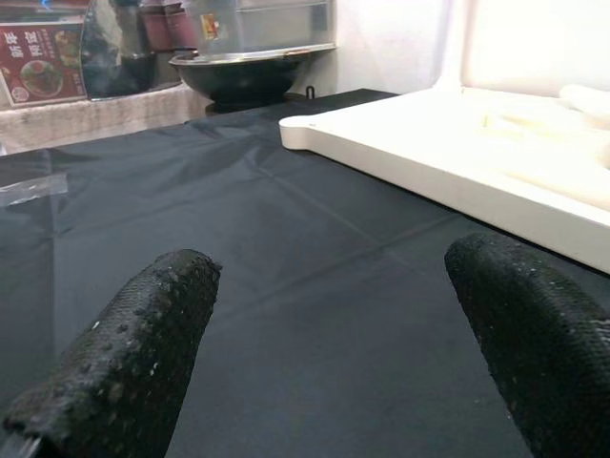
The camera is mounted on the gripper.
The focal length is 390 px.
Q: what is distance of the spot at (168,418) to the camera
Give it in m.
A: Somewhere near 0.071 m.
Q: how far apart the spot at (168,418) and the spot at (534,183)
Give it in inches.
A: Roughly 12.6 in in a straight line.
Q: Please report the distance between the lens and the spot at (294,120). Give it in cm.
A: 56.1 cm, roughly.
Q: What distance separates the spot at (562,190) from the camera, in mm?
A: It's about 288 mm away.
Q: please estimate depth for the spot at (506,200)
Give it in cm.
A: I'd say 31.9 cm.
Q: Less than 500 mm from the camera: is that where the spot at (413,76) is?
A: no
